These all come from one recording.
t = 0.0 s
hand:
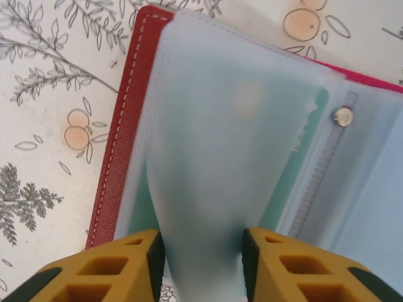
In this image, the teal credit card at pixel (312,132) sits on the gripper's right.
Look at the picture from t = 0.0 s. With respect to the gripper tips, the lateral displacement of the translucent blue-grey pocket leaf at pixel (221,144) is 0.6cm right.
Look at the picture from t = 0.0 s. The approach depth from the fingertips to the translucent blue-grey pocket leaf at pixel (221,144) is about 0.8cm.
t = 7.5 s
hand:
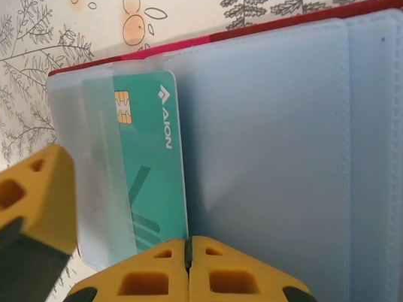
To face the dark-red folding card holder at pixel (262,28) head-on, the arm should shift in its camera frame up.
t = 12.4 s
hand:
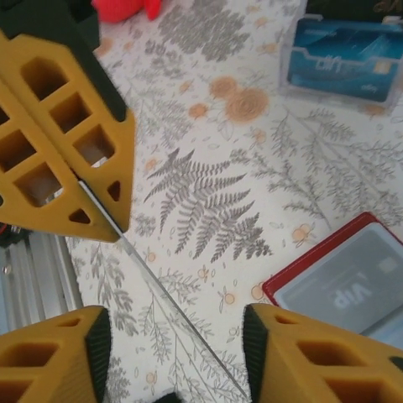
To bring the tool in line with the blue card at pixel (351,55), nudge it right.
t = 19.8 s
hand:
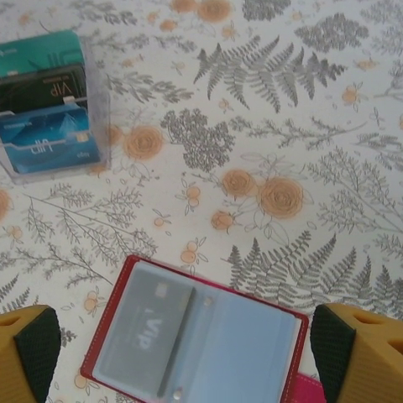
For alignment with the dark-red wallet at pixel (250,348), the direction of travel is right.
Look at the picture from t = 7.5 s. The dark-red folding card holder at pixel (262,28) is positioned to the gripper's right.
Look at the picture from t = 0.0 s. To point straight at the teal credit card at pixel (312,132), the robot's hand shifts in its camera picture up.
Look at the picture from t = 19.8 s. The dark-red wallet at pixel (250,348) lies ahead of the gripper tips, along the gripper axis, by 10.7cm.
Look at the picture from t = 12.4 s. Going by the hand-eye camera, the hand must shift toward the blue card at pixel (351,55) up.
